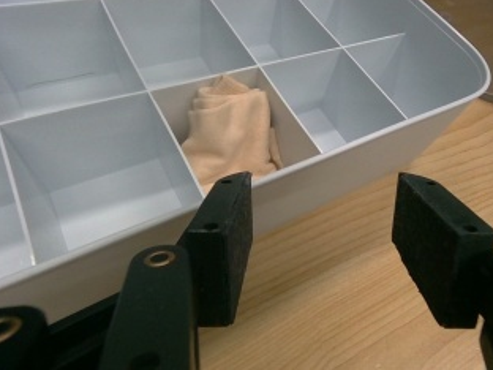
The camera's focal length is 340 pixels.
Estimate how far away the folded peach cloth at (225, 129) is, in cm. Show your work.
Physical size ~ 4.6 cm
Edge pixels: (185, 141), (269, 118)
Size in the image = sqrt((269 - 185)**2 + (141 - 118)**2) = 87 px
Depth = focal length * physical size / size in the image = 340 * 4.6 / 87 = 18.0 cm
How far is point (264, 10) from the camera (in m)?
0.257
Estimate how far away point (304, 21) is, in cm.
23.9
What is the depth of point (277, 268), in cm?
19.1
